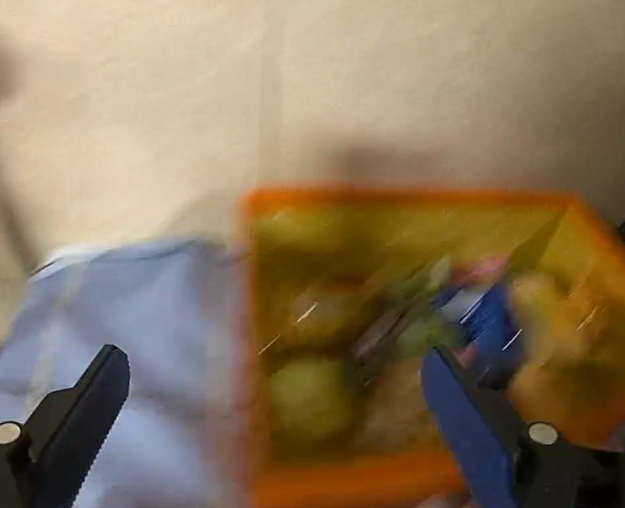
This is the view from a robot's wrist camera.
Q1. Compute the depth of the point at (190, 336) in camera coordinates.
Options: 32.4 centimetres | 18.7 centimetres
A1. 32.4 centimetres

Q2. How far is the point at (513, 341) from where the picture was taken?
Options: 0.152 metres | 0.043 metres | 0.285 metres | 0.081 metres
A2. 0.285 metres

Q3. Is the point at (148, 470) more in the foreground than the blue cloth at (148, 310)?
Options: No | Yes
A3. Yes

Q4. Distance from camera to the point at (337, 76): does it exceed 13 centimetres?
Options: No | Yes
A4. Yes

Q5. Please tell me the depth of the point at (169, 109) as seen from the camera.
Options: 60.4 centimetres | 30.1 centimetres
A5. 30.1 centimetres

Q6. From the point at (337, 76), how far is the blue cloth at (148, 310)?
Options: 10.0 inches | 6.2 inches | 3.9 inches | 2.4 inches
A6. 10.0 inches

